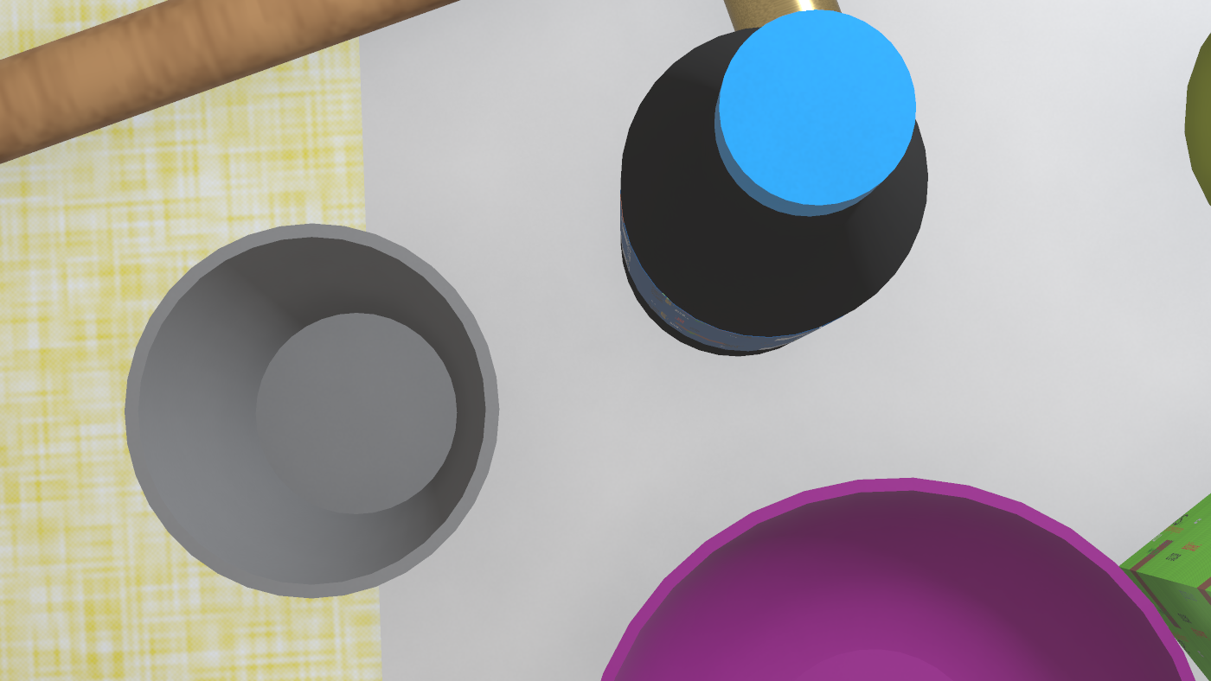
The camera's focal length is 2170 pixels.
depth at the cup at (311, 410) (millimetres)	556
estimated depth of the bottle at (772, 182) (millimetres)	330
Euclidean the bottle at (772, 182)–the spot at pixel (426, 594) (millimetres)	255
